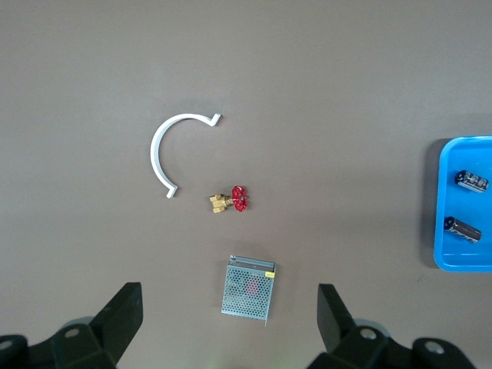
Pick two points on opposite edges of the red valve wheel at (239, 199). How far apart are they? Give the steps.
Real span ≈ 5.0 cm
Edge pixels: (239, 186), (239, 211)
Apparent span = 211 − 186 = 25 px
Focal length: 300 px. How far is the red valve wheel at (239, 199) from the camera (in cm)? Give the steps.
Distance = focal length × real span ÷ apparent span = 300 × 5.0 ÷ 25 = 60.0 cm
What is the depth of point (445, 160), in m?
0.55
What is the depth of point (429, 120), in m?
0.57
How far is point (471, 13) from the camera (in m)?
0.54
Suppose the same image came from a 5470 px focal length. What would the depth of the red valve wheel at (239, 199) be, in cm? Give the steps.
Distance = focal length × real span ÷ apparent span = 5470 × 5.0 ÷ 25 = 1094.0 cm
